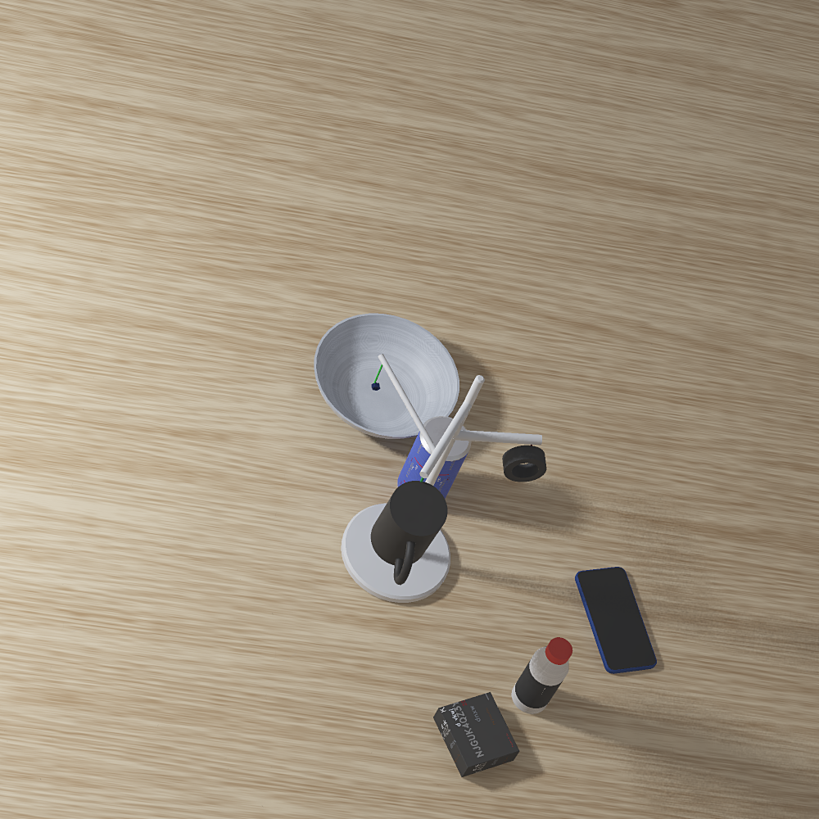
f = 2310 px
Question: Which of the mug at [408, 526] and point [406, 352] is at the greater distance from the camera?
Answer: point [406, 352]

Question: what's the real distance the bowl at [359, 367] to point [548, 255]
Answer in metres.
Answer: 0.37

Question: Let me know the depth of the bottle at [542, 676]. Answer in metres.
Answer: 2.74

